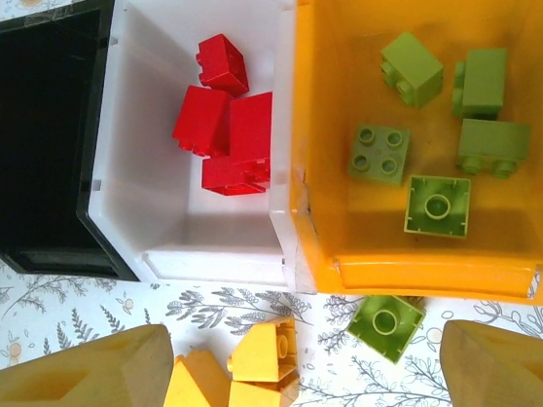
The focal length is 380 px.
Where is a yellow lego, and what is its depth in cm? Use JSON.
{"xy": [265, 355], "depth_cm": 21.4}
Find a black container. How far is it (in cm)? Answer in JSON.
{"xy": [47, 56], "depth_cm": 29.8}
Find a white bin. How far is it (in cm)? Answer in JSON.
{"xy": [174, 230], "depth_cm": 26.6}
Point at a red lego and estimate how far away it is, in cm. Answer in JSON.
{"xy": [219, 58], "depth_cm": 25.4}
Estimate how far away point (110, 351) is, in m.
0.076
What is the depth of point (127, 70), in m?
0.228
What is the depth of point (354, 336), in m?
0.208
